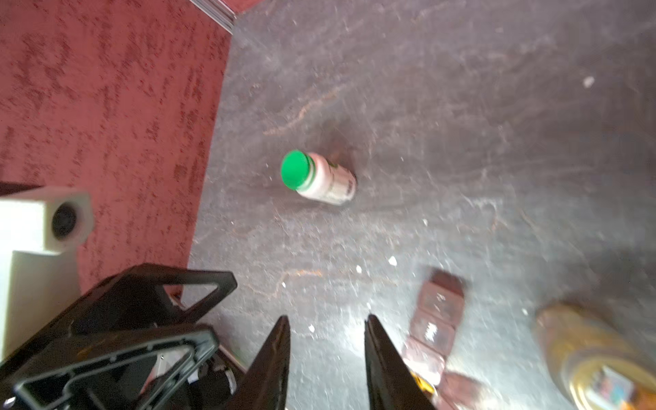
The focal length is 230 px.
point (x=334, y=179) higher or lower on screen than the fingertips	higher
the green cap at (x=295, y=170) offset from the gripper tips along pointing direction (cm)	18
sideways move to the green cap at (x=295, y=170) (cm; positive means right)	-3
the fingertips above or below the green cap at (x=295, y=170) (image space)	below
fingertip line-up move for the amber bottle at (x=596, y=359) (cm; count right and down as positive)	+15, +4
